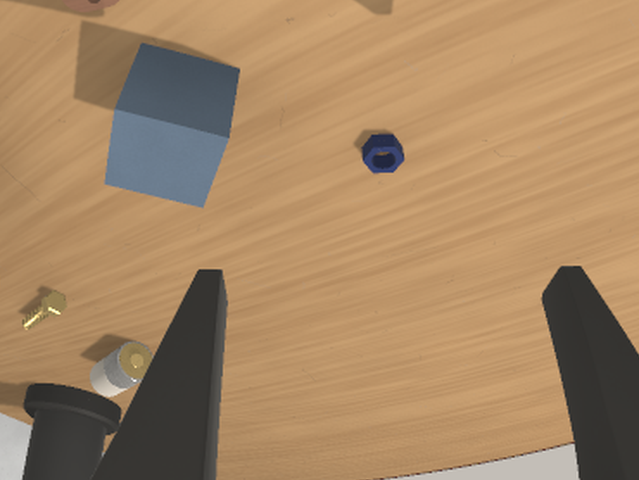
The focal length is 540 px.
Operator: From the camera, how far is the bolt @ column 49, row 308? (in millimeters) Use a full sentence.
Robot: Along the camera's viewing axis, the bolt @ column 49, row 308 is 264mm out.
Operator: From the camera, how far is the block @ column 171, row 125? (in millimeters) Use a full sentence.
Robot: Along the camera's viewing axis, the block @ column 171, row 125 is 136mm out.
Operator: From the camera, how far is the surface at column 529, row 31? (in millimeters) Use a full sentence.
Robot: Along the camera's viewing axis, the surface at column 529, row 31 is 147mm out.
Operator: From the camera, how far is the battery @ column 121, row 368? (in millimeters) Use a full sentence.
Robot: Along the camera's viewing axis, the battery @ column 121, row 368 is 305mm out.
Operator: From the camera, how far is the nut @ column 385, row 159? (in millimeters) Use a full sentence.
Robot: Along the camera's viewing axis, the nut @ column 385, row 159 is 190mm out.
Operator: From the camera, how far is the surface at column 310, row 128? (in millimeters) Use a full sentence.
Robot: Along the camera's viewing axis, the surface at column 310, row 128 is 181mm out.
